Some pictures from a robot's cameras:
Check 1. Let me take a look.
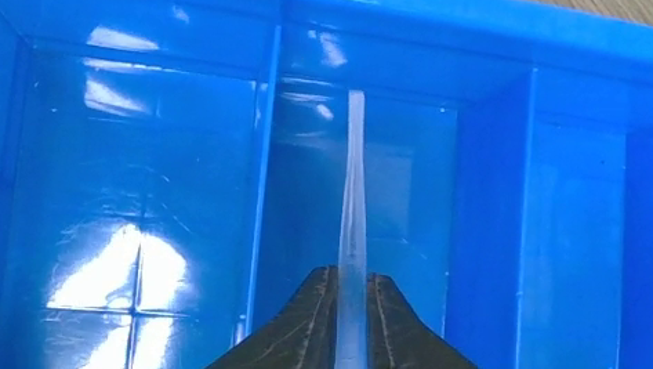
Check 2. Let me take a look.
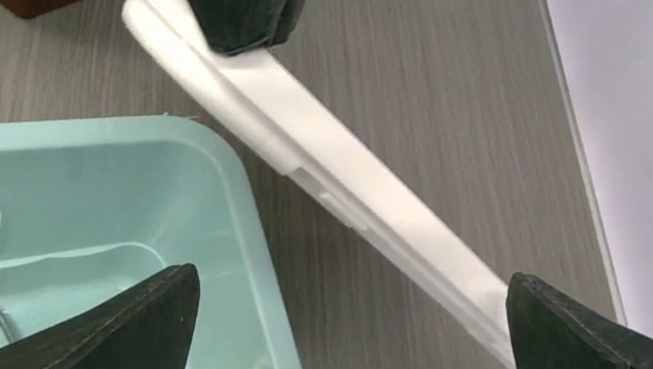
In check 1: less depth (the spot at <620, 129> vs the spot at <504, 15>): The spot at <504, 15>.
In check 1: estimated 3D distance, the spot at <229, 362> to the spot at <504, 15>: 5 inches.
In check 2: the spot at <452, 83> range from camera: 21 inches.
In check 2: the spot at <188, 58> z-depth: 5 inches.
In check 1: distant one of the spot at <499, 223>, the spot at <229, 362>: The spot at <499, 223>.
